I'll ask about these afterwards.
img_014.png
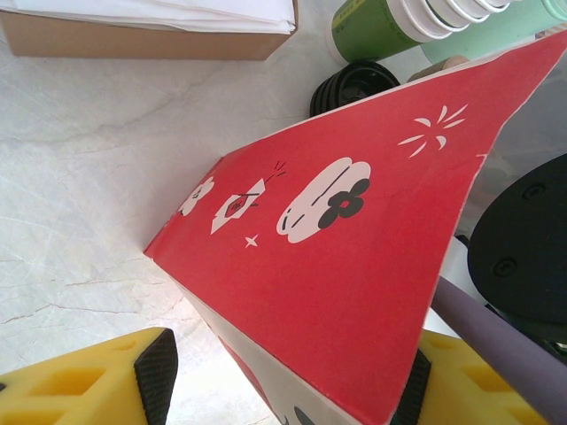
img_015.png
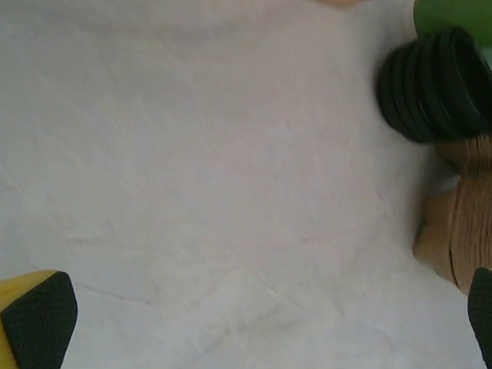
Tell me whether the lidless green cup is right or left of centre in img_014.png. right
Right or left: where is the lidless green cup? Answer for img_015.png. right
